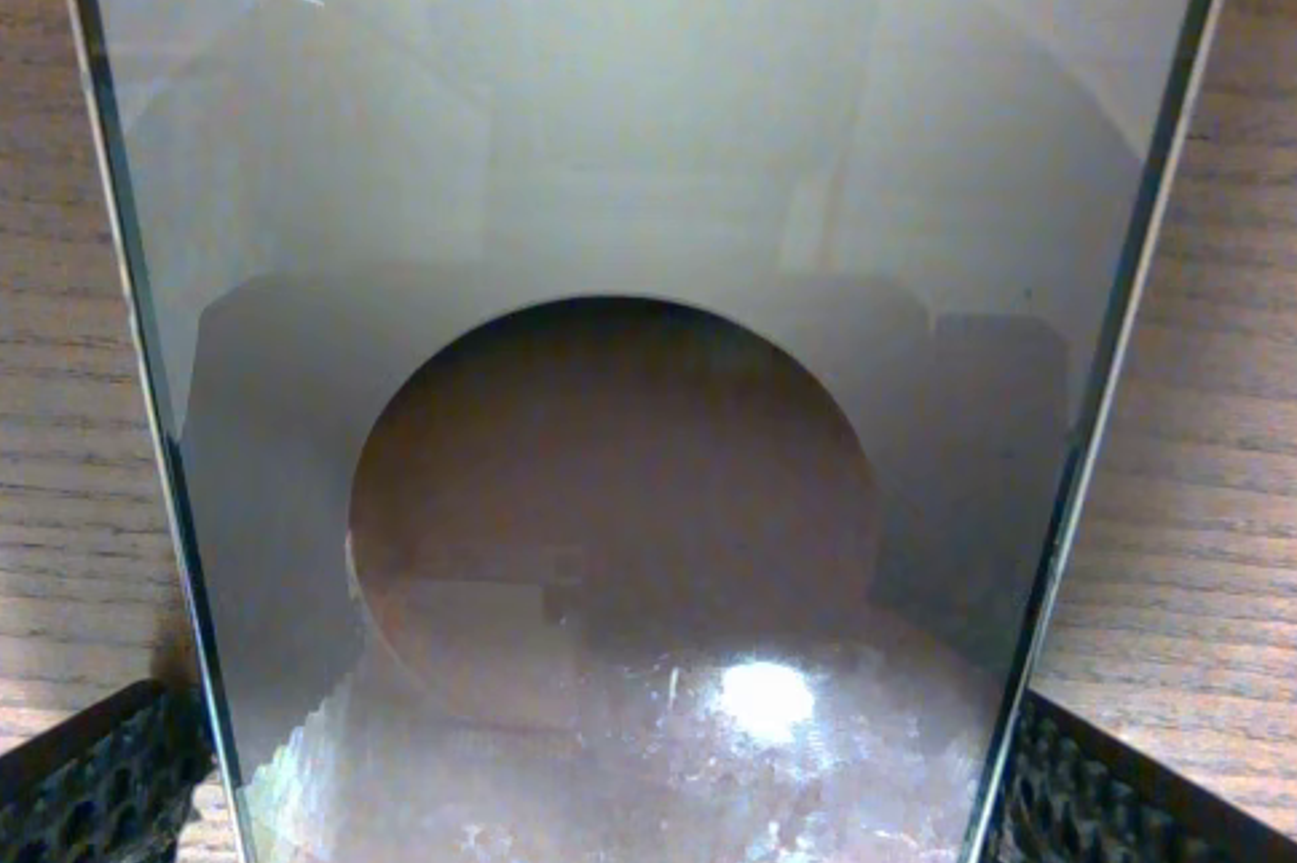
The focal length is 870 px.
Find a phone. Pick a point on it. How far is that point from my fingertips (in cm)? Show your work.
Where the fingertips would meet: at (580, 735), depth ~ 9.5 cm
Phone: at (631, 234), depth ~ 6.7 cm
Forward = object depth - fingertip depth = 6.7 - 9.5 = -2.8 cm
Right of the fingertips ~ 0.4 cm
Down from the fingertips ~ -4.9 cm
Straight-line distance = sqrt(forward**2 + right**2 + down**2) = sqrt((-2.8)**2 + 0.4**2 + (-4.9)**2) = 5.7 cm
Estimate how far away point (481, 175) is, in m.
0.066
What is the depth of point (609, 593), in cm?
8.0
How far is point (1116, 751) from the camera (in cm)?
7.6
